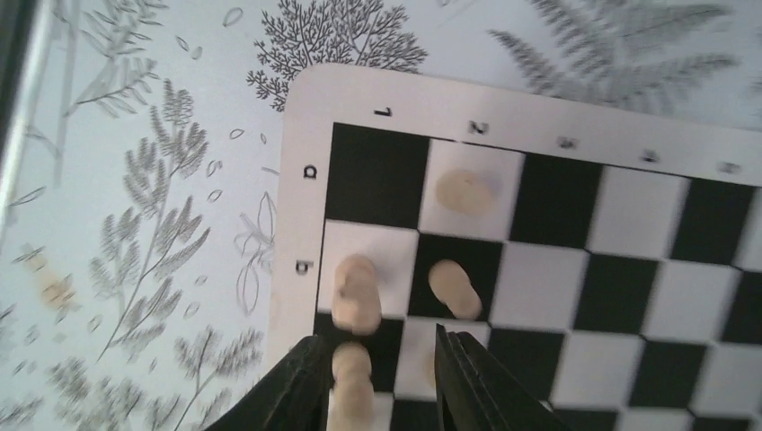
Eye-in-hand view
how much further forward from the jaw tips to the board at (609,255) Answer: ~7.3cm
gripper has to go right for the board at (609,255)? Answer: yes
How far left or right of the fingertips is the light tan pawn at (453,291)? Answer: 2.4cm right
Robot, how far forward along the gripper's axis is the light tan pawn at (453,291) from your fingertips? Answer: ~5.0cm
